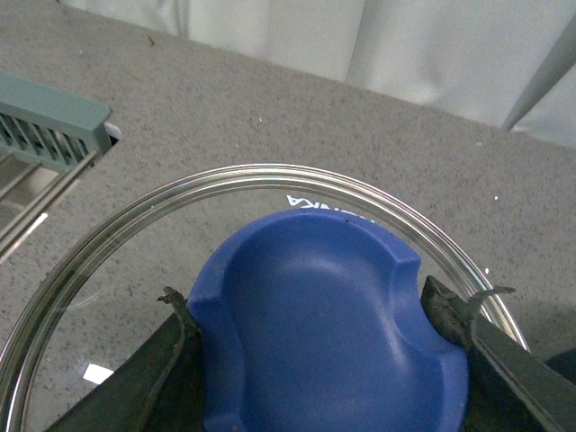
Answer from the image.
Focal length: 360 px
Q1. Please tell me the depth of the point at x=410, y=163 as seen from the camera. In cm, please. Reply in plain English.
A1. The photo places the point at x=410, y=163 at a depth of 34.5 cm.

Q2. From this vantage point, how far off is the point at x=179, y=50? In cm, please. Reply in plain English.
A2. The point at x=179, y=50 lies at roughly 42.1 cm from the camera.

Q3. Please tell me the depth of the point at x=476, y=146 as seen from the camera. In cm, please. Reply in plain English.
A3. The point at x=476, y=146 appears at a camera distance of 37.5 cm.

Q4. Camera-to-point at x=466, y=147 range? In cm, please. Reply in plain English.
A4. From the viewpoint of this photo, the point at x=466, y=147 is 37.2 cm away.

